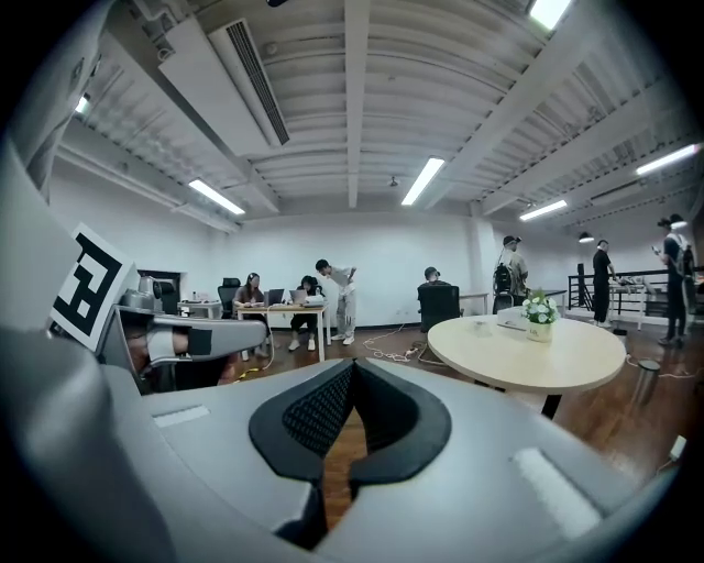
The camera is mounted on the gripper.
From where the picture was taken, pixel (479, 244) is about 3.30 m away.
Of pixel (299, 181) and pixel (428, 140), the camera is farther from pixel (299, 181).
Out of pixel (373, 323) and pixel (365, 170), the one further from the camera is pixel (373, 323).
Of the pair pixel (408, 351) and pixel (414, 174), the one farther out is pixel (414, 174).
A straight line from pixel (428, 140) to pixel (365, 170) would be 1.14 m long.
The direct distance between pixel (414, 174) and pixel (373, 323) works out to 3.07 m.
